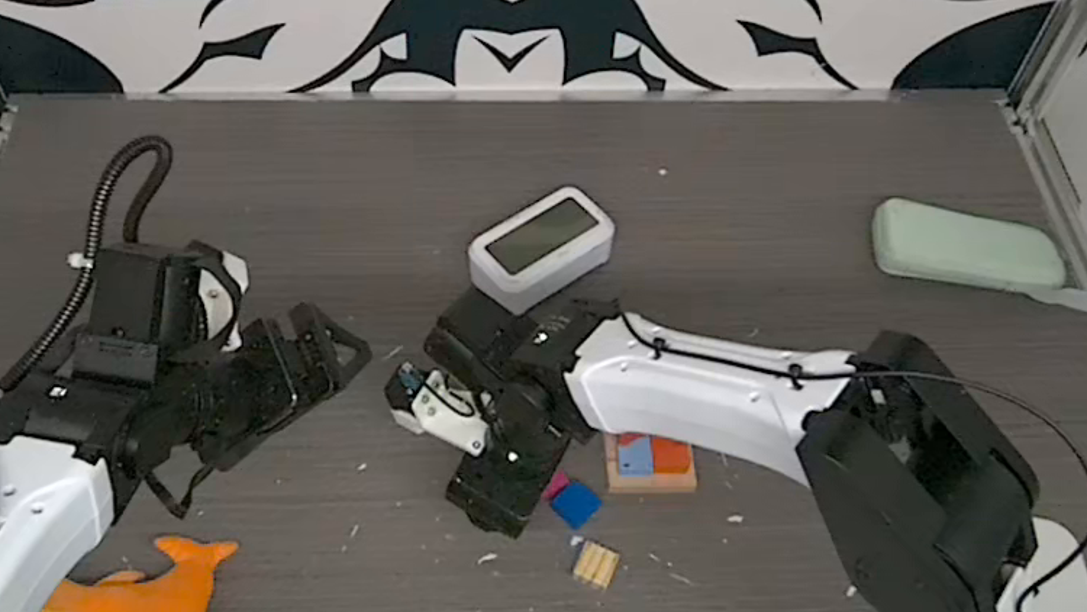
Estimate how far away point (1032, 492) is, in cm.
56.0
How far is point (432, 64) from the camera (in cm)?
125.8
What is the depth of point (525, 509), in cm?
83.3
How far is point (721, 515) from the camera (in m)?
0.924
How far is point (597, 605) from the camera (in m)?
0.879
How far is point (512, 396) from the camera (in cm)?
70.8
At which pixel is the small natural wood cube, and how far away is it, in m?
(594, 564), 0.883 m
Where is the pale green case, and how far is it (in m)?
(913, 240), 1.083 m
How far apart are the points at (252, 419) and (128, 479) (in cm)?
14.3
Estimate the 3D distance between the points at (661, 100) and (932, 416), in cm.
76.3
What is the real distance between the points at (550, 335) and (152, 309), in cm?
25.0
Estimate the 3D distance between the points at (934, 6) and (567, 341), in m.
0.729
